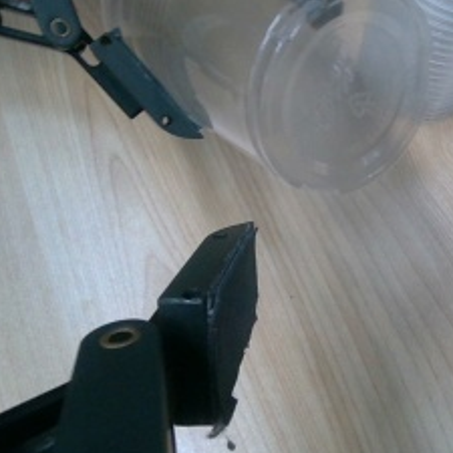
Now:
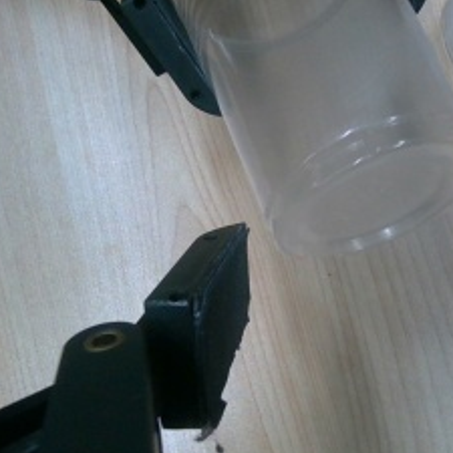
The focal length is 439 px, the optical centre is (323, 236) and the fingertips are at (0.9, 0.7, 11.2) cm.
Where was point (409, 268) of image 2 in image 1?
[365, 281]
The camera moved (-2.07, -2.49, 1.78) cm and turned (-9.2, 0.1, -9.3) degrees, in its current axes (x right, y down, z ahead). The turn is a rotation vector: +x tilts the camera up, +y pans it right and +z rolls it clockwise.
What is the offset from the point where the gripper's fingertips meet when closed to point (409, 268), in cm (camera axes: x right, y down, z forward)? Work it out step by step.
Same point in image 1: (365, 281)
Lens distortion: small
With the camera's turn undone = (365, 281) rotated by (9.2, -0.1, 9.3) degrees = (362, 217)
Parallax in y = 217 - 268 = -51 px
Pixels from centre = 217 - 236 = -19 px
Depth = (focal length * move down - pixels from centre * move ahead) / parallax = (439 * (-2.49) - (-19) * 1.78) / (-51) = (-1093.11 - (-33.82)) / (-51) = -1059.29 / (-51) = 20.8 cm
Right of the camera = (x - centre x) * depth / focal length = (409 - 323) * 20.8 / 439 = 4.1 cm
Down from the camera = (y - centre y) * depth / focal length = (268 - 236) * 20.8 / 439 = 1.5 cm
From the fingertips = (right, down, depth) - fingertips = (4.1, 1.5, 20.8) - (0.9, 0.7, 11.2) = (3.2, 0.8, 9.6) cm
Between the fingers? no
